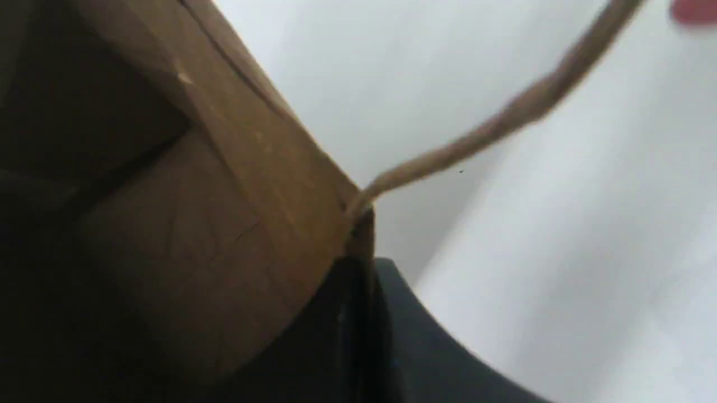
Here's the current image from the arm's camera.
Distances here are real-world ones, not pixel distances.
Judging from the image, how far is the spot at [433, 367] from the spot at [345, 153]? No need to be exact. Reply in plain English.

The distance is about 11 inches.

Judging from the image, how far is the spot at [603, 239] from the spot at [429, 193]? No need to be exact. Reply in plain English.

The distance is about 4 inches.

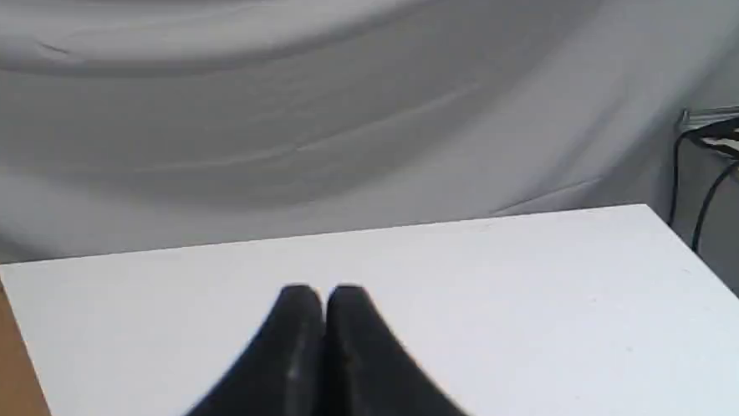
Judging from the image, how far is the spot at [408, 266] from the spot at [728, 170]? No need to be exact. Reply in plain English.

The distance is about 23 inches.

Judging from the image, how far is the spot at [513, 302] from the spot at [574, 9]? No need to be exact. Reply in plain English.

The distance is about 25 inches.

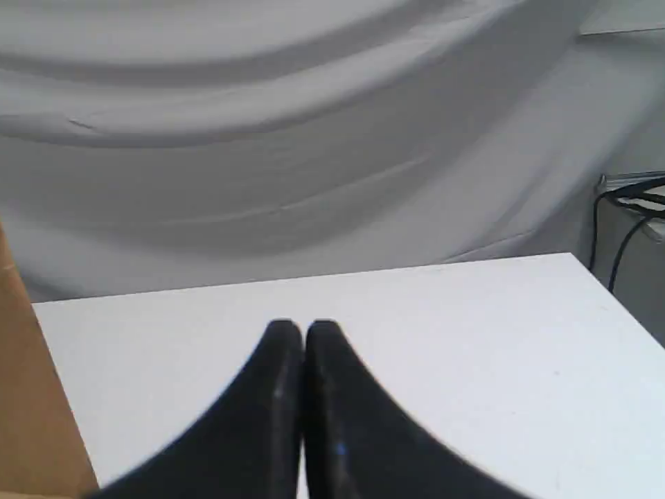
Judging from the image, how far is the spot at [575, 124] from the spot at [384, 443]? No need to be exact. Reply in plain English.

The distance is about 45 inches.

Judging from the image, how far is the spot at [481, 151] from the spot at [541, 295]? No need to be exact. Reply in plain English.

The distance is about 22 inches.

